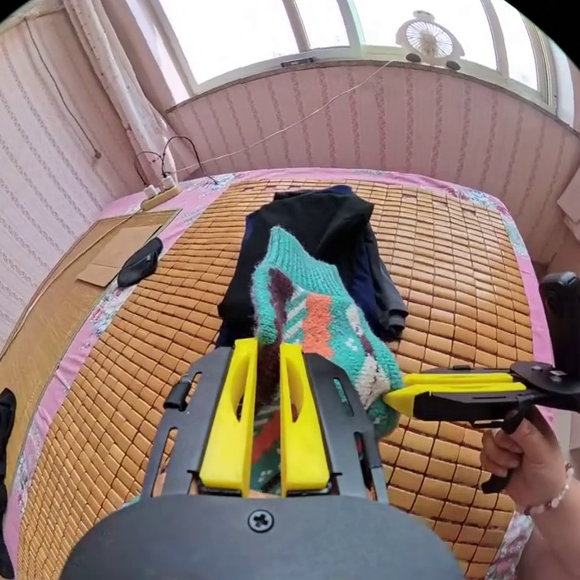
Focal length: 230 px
From the camera's point of view, is the point at (156, 285) more than 80 centimeters away?
Answer:
No
Identify the one closer to the camera: the mat located at (464, 265) or the point at (119, 492).
Answer:
The point at (119, 492)
Less than 60 centimeters between the lens and the point at (350, 196)?
Answer:
Yes
What depth does the camera see the point at (122, 193) at? Round it.
Answer:
147 centimeters
What's the camera depth reading for the point at (424, 199)? Round it.
Answer:
60 centimeters
Does the point at (90, 432) lie beyond 18 centimeters of the camera?
Answer:
Yes
How long would a straight line from the point at (90, 432) to the mat located at (464, 265) be? Round it.
Answer:
90 centimeters
